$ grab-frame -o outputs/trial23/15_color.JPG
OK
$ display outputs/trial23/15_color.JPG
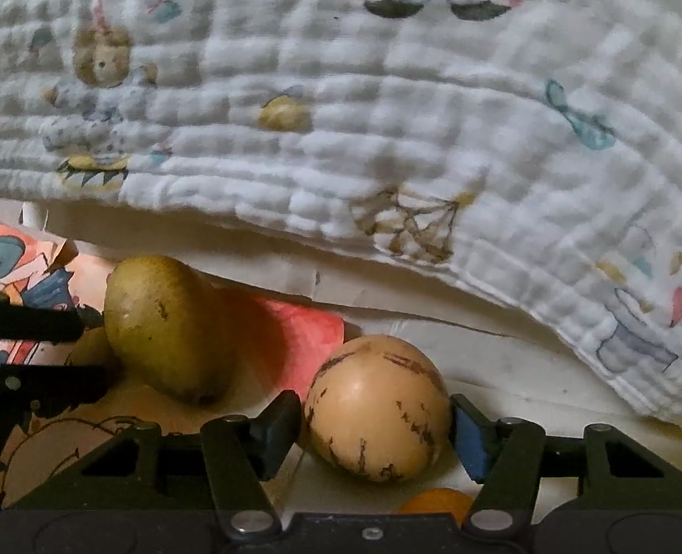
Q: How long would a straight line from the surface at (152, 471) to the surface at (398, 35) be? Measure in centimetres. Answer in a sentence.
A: I get 11.4 centimetres.
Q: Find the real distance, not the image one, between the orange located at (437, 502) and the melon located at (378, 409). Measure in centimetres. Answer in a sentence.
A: My estimate is 3.5 centimetres.
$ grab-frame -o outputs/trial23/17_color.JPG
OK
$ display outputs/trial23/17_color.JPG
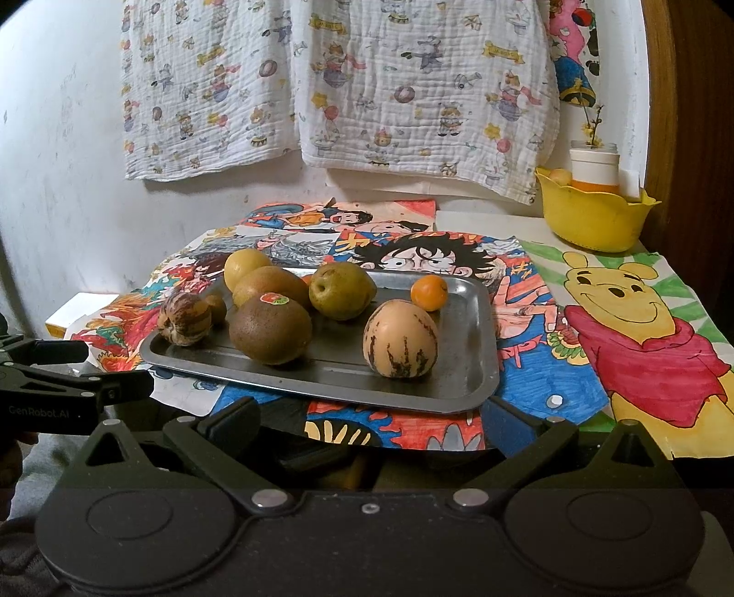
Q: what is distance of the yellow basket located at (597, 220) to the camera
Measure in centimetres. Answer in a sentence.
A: I'd estimate 39.1 centimetres.
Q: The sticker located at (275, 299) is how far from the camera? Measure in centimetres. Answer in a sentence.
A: Its depth is about 24.9 centimetres.
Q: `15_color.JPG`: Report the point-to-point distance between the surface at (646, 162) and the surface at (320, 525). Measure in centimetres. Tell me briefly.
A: 10.2 centimetres or so.
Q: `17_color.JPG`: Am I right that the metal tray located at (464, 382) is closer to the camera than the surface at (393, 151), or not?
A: Yep
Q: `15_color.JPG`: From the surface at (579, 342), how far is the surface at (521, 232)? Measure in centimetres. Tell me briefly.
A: Just about 4.0 centimetres.
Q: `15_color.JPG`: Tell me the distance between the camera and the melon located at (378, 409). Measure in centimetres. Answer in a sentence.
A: The camera is 10.7 centimetres from the melon located at (378, 409).
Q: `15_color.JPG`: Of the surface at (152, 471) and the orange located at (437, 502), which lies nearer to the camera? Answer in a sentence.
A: The surface at (152, 471) is the nearer one.
